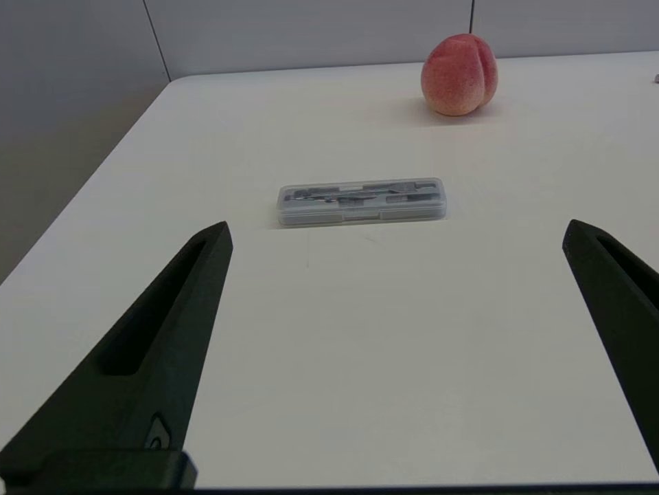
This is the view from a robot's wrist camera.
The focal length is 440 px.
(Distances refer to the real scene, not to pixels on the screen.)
**How much distance lies between the point at (425, 89) and the point at (640, 188), point to point? No need to be exact.**
about 22 centimeters

**Determine whether the point at (298, 336) or the point at (425, 89) is closer to the camera.**
the point at (298, 336)

**Depth ordering question: the point at (473, 277) in front of the point at (640, 188) relative to the camera?**
yes

**Which of the point at (309, 442) and the point at (281, 214) is at the front, depth-wise?**
the point at (309, 442)

**Kindly provide the distance between the point at (309, 442) and the point at (473, 277). No need to be exact.**
about 14 centimeters

**please estimate depth for the point at (158, 180)
No need to be exact.**
about 41 centimeters

